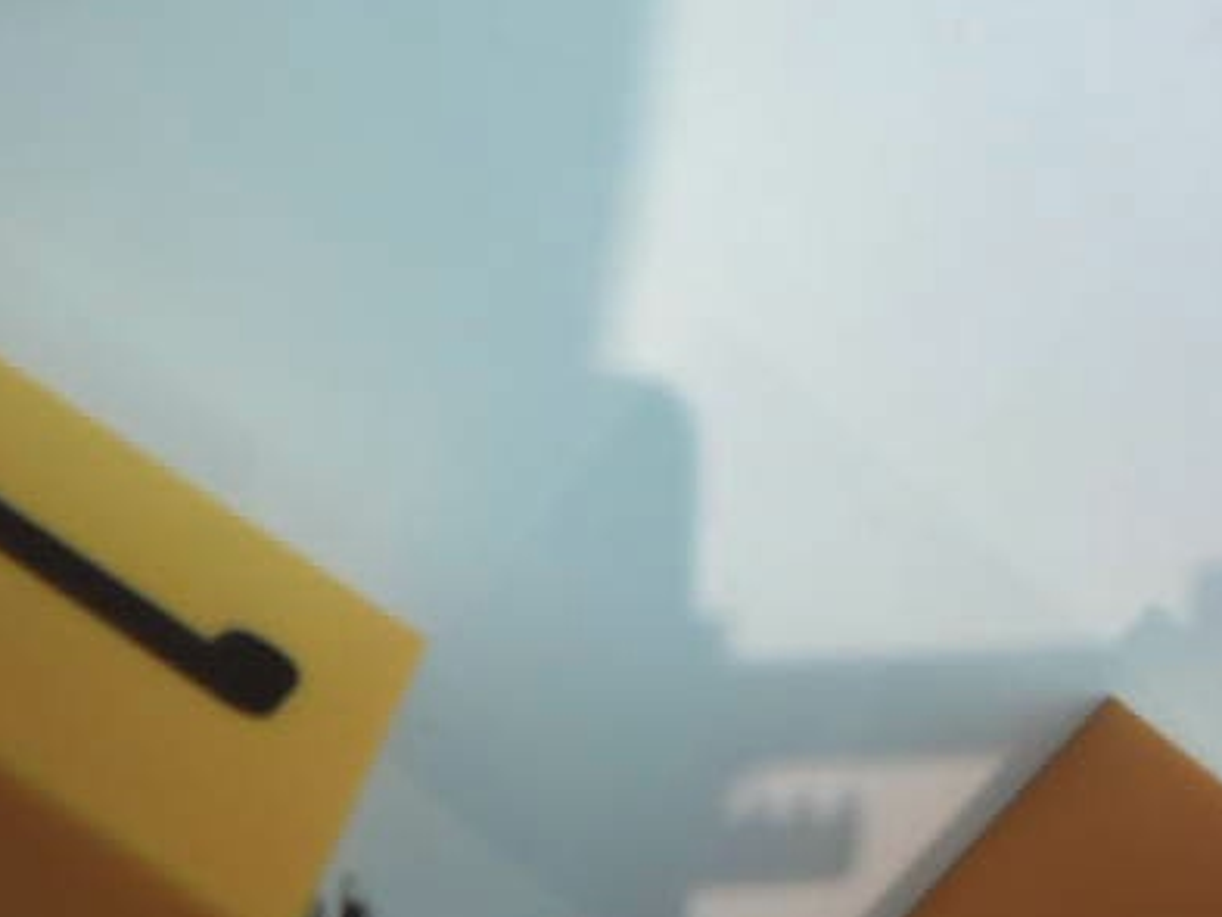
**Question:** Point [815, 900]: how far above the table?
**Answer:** About 0.0 in

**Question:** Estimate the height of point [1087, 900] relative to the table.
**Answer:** About 0.6 in

